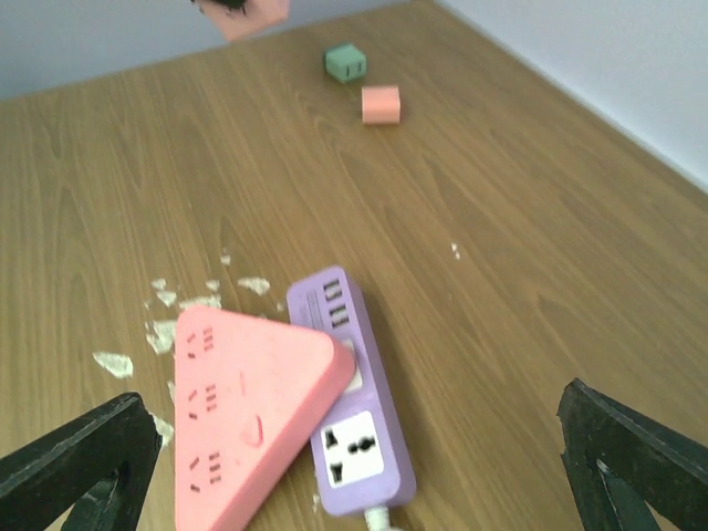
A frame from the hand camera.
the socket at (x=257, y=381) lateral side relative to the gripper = left
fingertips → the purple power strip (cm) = 16.6
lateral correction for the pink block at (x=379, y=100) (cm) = right: 2.6
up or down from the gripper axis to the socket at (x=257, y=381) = down
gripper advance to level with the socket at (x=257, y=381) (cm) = 13.1
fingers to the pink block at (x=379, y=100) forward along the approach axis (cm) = 43.4
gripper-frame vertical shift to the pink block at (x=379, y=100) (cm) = up: 2.7
